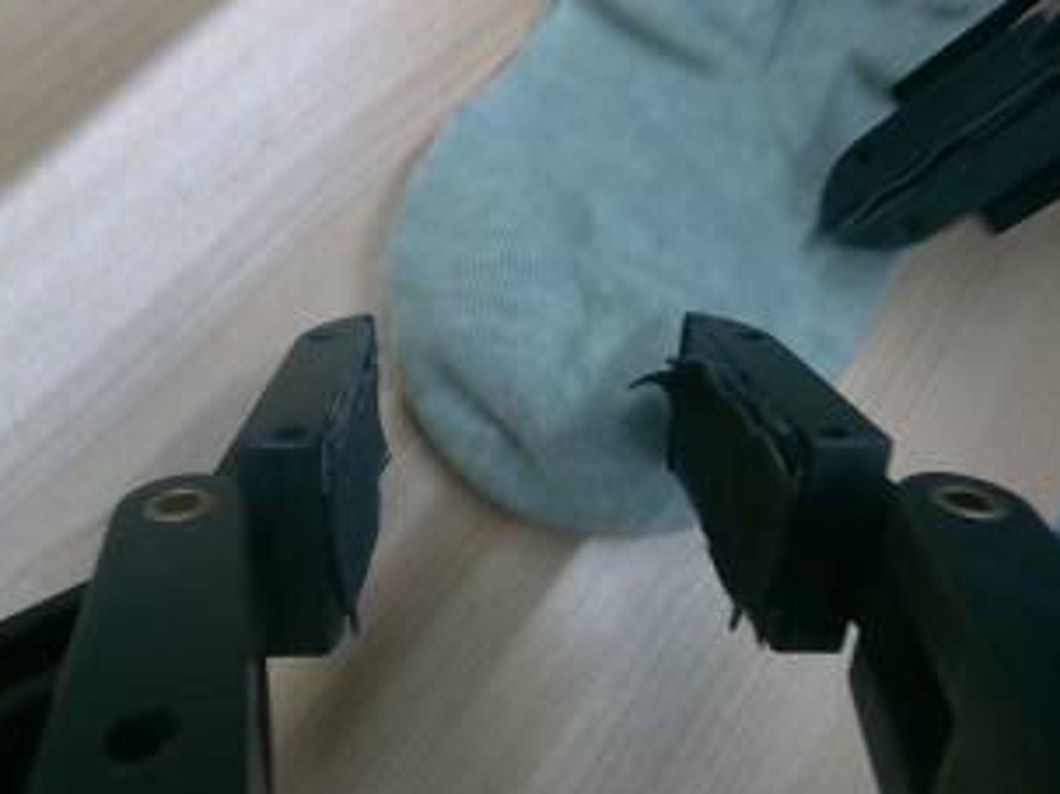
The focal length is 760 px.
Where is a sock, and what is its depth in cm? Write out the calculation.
Position in the image: (613, 201)
Edges: (462, 112), (879, 293)
Size in pixels = √((879 − 462)² + (293 − 112)²) = 455 px
Actual size ≈ 8.4 cm
Depth = focal length × actual size ÷ size in pixels = 760 × 8.4 ÷ 455 = 14.0 cm
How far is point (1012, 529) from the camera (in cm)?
6.7
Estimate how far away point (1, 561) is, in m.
0.10
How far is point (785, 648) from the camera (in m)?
0.08
